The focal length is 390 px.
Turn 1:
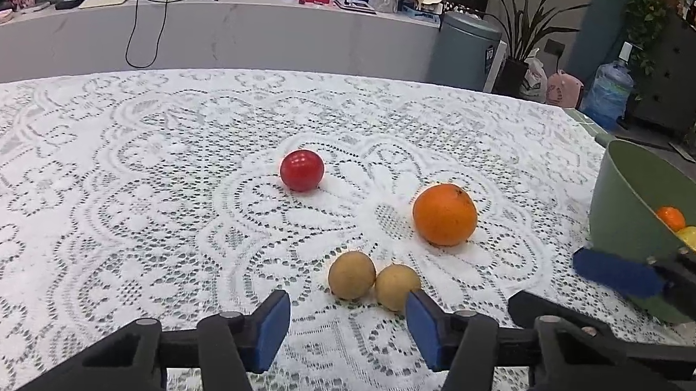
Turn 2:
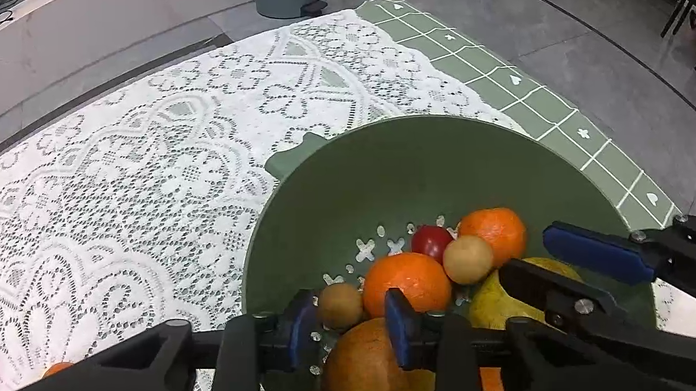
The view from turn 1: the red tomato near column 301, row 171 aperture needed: 32 mm
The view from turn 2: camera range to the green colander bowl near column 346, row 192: 215 mm
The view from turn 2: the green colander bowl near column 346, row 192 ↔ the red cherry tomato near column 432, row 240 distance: 58 mm
